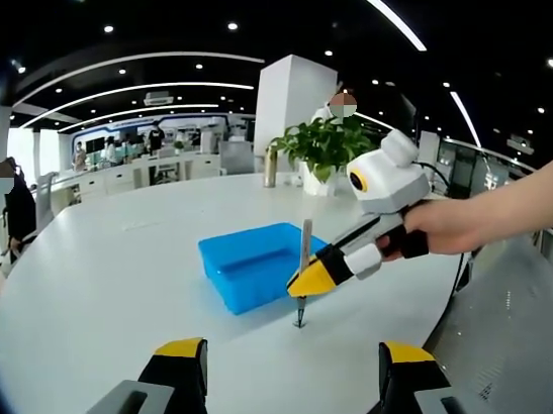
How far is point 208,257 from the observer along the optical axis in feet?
0.884

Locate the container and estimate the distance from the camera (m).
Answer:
(252,265), 0.339 m

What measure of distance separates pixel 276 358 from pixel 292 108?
3149mm

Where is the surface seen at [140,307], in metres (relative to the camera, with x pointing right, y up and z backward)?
(-0.195, -0.129, -0.228)

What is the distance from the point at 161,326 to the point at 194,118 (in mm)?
5315

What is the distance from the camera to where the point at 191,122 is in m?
4.612

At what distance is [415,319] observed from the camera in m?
0.217

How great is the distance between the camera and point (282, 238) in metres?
0.367

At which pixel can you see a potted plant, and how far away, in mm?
[325,147], 652 mm

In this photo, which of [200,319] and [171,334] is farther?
[200,319]

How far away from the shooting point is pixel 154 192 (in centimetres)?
84.6

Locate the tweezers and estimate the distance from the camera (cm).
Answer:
(306, 241), 20.7 cm

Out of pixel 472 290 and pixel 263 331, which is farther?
pixel 472 290

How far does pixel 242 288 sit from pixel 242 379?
10.1 centimetres

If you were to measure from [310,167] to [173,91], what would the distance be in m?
5.130

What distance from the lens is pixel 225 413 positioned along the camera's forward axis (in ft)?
0.373

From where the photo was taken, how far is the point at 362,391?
132 mm

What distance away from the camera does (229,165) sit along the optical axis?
8.741 feet

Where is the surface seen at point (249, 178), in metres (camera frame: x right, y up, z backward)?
(-0.146, 0.155, -1.127)

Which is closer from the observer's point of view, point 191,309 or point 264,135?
point 191,309
